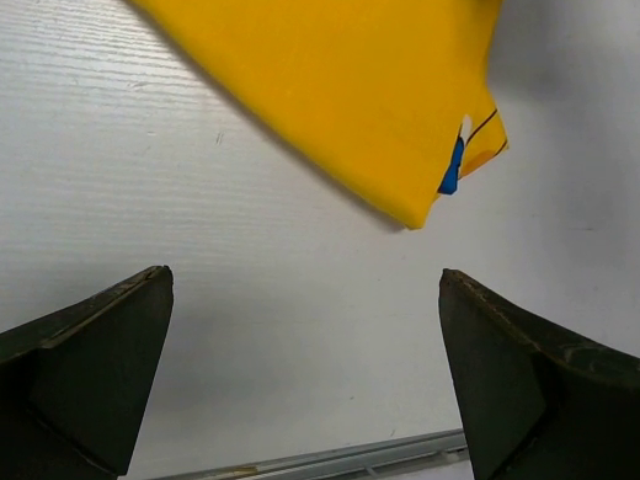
nearer the camera, point column 550, row 298 or the placemat at column 330, row 48: placemat at column 330, row 48
farther target (point column 95, row 246, point column 412, row 275): point column 412, row 275
point column 123, row 298 or point column 392, row 266 farther away: point column 392, row 266
point column 440, row 212 range from camera (centimetres): 33.2
point column 85, row 458 depth (from camera) (centimetres): 9.9
the placemat at column 330, row 48 → point column 550, row 298 length (centimetres): 26.4
